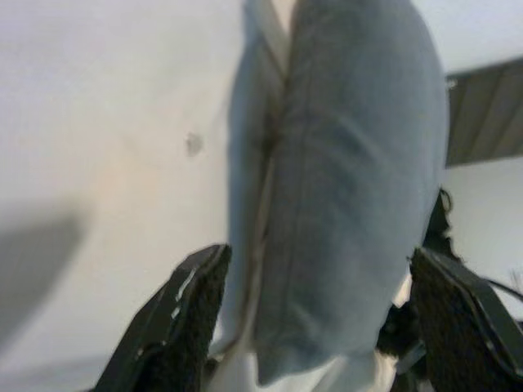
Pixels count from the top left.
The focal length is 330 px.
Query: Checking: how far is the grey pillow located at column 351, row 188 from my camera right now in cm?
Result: 22.9 cm
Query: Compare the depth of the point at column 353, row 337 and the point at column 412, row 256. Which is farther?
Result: the point at column 353, row 337
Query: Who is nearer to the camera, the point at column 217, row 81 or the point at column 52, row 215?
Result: the point at column 52, row 215
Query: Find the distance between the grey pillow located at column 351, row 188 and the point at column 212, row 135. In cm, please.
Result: 10.0 cm
